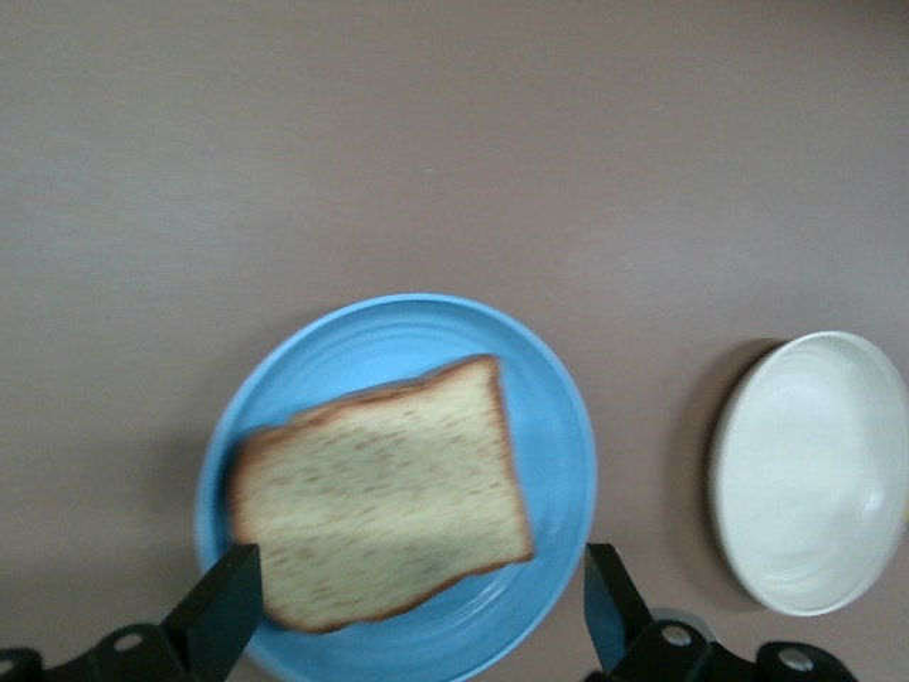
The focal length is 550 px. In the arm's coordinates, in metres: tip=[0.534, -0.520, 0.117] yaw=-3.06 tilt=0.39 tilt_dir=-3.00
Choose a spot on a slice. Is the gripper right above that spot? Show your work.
Slice: pixel (374, 500)
Where the gripper would land: (355, 467)
Gap right in the image: about 0.008 m
Gap up in the image: about -0.018 m
Image right, in the arm's axes = (cos(yaw), sin(yaw)) = (cos(-3.06), sin(-3.06)) = (-0.997, -0.082)
Image up, in the arm's axes = (-sin(yaw), cos(yaw)) = (0.082, -0.997)
Move = gap right * image right + gap up * image up = 0.008 * (-0.997, -0.082) + (-0.018) * (0.082, -0.997) = (-0.009, 0.017) m
Goal = tip + move = (0.534, -0.520) + (-0.009, 0.017) = (0.525, -0.503) m
Distance to move = sqrt((-0.009)^2 + 0.017^2) = 0.019 m
Lined up (within 0.02 m)? 0.019 < 0.02, so yes
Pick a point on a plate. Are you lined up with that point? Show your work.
Plate: pixel (810, 469)
Where the gripper would land: (355, 467)
Gap right in the image: about 0.345 m
Gap up in the image: about -0.051 m
Image right, in the arm's axes = (cos(yaw), sin(yaw)) = (cos(-3.06), sin(-3.06)) = (-0.997, -0.082)
Image up, in the arm's axes = (-sin(yaw), cos(yaw)) = (0.082, -0.997)
Move = gap right * image right + gap up * image up = 0.345 * (-0.997, -0.082) + (-0.051) * (0.082, -0.997) = (-0.348, 0.023) m
Goal = tip + move = (0.534, -0.520) + (-0.348, 0.023) = (0.186, -0.497) m
Distance to move = sqrt((-0.348)^2 + 0.023^2) = 0.349 m
Lined up (within 0.02 m)? 0.349 >= 0.02, so no
